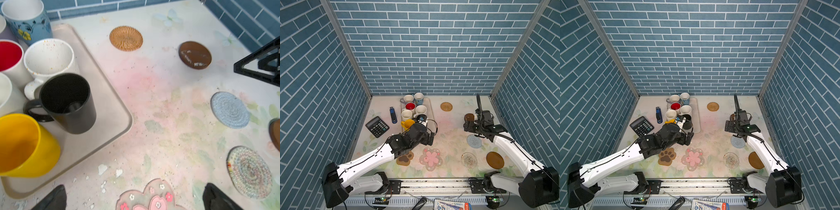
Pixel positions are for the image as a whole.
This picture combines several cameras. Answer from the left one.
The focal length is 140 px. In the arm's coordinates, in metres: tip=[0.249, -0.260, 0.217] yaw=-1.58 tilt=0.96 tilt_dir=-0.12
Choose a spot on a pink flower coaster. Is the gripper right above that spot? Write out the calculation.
Pink flower coaster: pixel (153, 209)
Going straight down, the gripper lands at: (115, 189)
Gap right in the image ≈ 0.075 m
Gap up in the image ≈ -0.033 m
Image right, in the arm's axes = (cos(yaw), sin(yaw)) = (cos(-1.58), sin(-1.58)) = (-0.009, -1.000)
Image up, in the arm's axes = (-sin(yaw), cos(yaw)) = (1.000, -0.009)
Move = gap right · image right + gap up · image up = 0.075 · (-0.009, -1.000) + (-0.033) · (1.000, -0.009) = (-0.034, -0.075) m
Goal = tip + move = (0.249, -0.260) + (-0.034, -0.075) = (0.215, -0.335) m
Distance to move = √((-0.034)² + (-0.075)²) = 0.082 m
Lined up (within 0.02 m)? 0.082 ≥ 0.02, so no
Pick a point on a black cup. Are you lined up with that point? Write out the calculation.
Black cup: pixel (69, 102)
Going straight down, the gripper lands at: (115, 189)
Gap right in the image ≈ -0.117 m
Gap up in the image ≈ 0.164 m
Image right, in the arm's axes = (cos(yaw), sin(yaw)) = (cos(-1.58), sin(-1.58)) = (-0.009, -1.000)
Image up, in the arm's axes = (-sin(yaw), cos(yaw)) = (1.000, -0.009)
Move = gap right · image right + gap up · image up = -0.117 · (-0.009, -1.000) + 0.164 · (1.000, -0.009) = (0.165, 0.116) m
Goal = tip + move = (0.249, -0.260) + (0.165, 0.116) = (0.414, -0.144) m
Distance to move = √(0.165² + 0.116²) = 0.202 m
Lined up (within 0.02 m)? 0.202 ≥ 0.02, so no
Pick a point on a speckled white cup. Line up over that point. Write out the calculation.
Speckled white cup: pixel (48, 58)
Going straight down, the gripper lands at: (115, 189)
Gap right in the image ≈ -0.166 m
Gap up in the image ≈ 0.243 m
Image right, in the arm's axes = (cos(yaw), sin(yaw)) = (cos(-1.58), sin(-1.58)) = (-0.009, -1.000)
Image up, in the arm's axes = (-sin(yaw), cos(yaw)) = (1.000, -0.009)
Move = gap right · image right + gap up · image up = -0.166 · (-0.009, -1.000) + 0.243 · (1.000, -0.009) = (0.244, 0.164) m
Goal = tip + move = (0.249, -0.260) + (0.244, 0.164) = (0.493, -0.096) m
Distance to move = √(0.244² + 0.164²) = 0.294 m
Already lined up (within 0.02 m)? 0.294 ≥ 0.02, so no
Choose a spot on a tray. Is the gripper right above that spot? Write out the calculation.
Tray: pixel (112, 106)
Going straight down, the gripper lands at: (115, 189)
Gap right in the image ≈ -0.018 m
Gap up in the image ≈ 0.168 m
Image right, in the arm's axes = (cos(yaw), sin(yaw)) = (cos(-1.58), sin(-1.58)) = (-0.009, -1.000)
Image up, in the arm's axes = (-sin(yaw), cos(yaw)) = (1.000, -0.009)
Move = gap right · image right + gap up · image up = -0.018 · (-0.009, -1.000) + 0.168 · (1.000, -0.009) = (0.168, 0.016) m
Goal = tip + move = (0.249, -0.260) + (0.168, 0.016) = (0.417, -0.244) m
Distance to move = √(0.168² + 0.016²) = 0.169 m
Lined up (within 0.02 m)? 0.169 ≥ 0.02, so no
